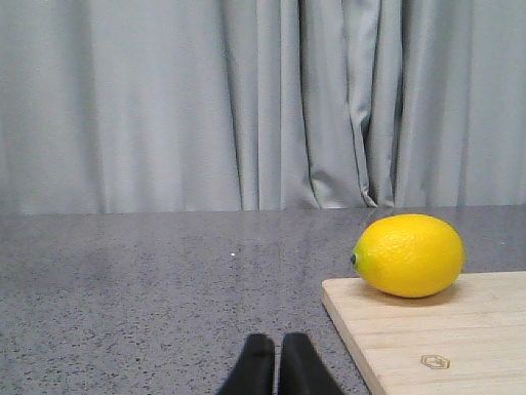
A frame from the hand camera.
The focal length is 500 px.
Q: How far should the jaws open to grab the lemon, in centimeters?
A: 8.3
